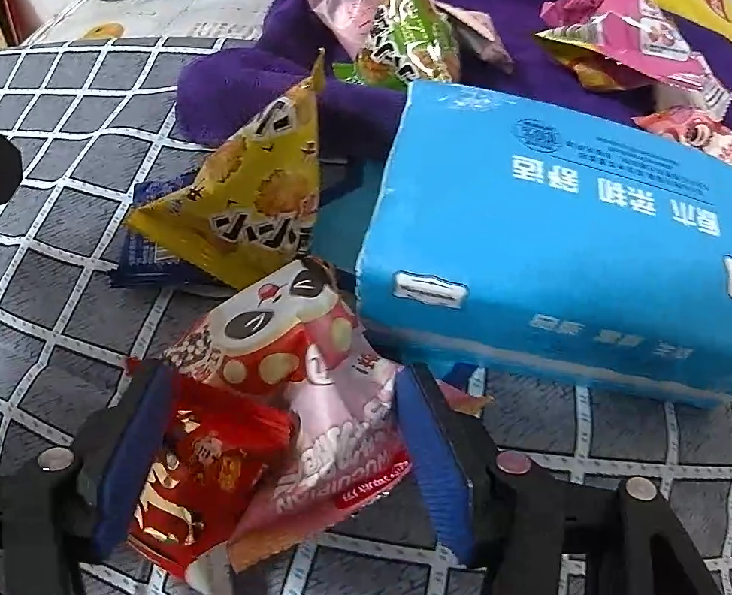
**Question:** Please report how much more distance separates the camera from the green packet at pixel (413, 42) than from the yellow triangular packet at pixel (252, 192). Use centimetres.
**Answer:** 4.2 cm

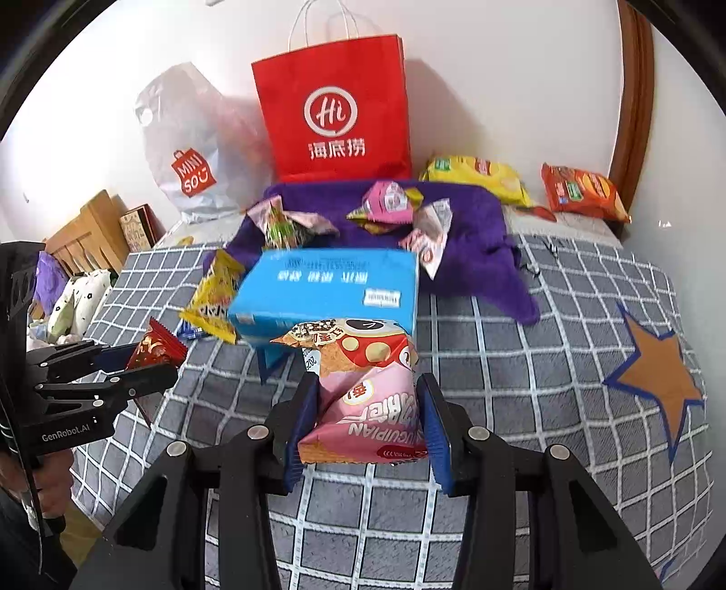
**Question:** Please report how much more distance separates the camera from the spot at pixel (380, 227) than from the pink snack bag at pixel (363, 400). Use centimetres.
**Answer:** 23.1 cm

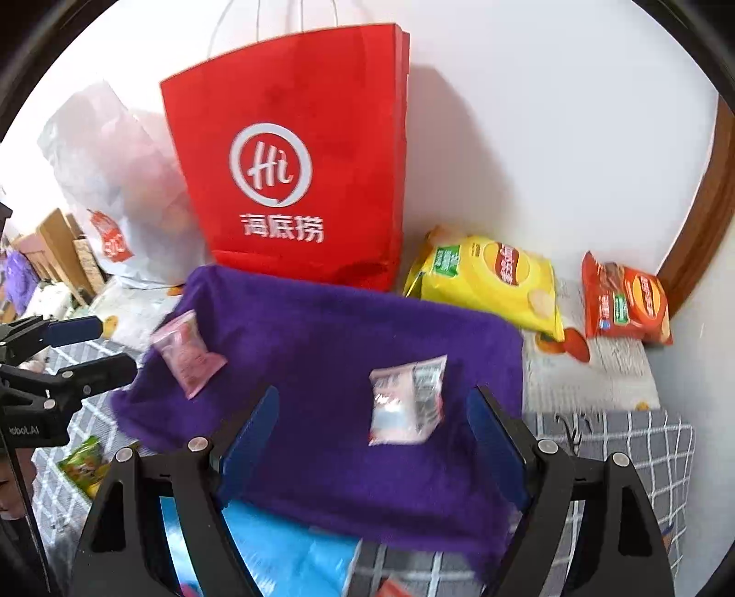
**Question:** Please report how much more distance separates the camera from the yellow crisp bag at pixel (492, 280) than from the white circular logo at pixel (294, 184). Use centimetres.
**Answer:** 6.1 cm

